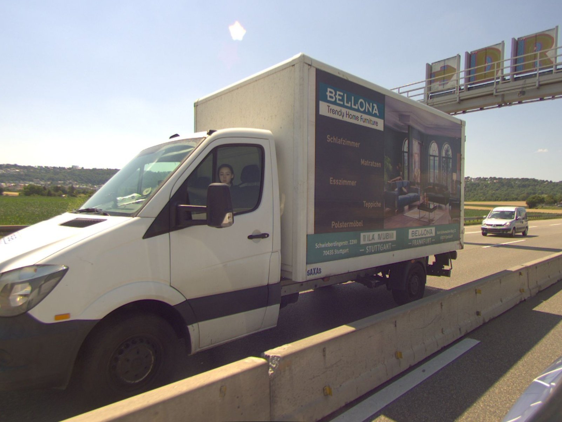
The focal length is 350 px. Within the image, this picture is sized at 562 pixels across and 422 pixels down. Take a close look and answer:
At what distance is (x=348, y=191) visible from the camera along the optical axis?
4.03 meters

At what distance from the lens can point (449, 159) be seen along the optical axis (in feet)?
19.3

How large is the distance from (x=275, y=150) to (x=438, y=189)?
3.27 m

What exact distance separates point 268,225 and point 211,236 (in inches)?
20.2

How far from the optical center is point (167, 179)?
4496 millimetres

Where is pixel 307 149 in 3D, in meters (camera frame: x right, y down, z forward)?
(0.30, -0.68, 4.01)

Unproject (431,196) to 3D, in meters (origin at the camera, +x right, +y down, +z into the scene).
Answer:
(2.29, -0.21, 5.45)

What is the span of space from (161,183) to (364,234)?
2.59 metres

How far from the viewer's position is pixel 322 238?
3834mm

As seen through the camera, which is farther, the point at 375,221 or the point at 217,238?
the point at 375,221

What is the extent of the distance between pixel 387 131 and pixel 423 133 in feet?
3.20

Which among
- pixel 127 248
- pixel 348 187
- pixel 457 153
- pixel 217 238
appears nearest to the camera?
pixel 127 248

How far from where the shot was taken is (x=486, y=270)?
8866 mm

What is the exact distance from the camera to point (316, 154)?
3899mm

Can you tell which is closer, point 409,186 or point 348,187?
point 348,187

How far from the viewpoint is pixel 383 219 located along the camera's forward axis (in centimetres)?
454

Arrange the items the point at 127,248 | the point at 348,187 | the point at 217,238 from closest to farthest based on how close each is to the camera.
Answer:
the point at 127,248 < the point at 217,238 < the point at 348,187

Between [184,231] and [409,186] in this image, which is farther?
[409,186]

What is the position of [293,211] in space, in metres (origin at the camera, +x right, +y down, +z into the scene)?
(0.13, 0.00, 3.66)

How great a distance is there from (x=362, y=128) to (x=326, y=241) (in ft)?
4.62

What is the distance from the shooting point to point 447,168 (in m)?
5.85

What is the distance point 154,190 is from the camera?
437cm

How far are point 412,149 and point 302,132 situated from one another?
187cm
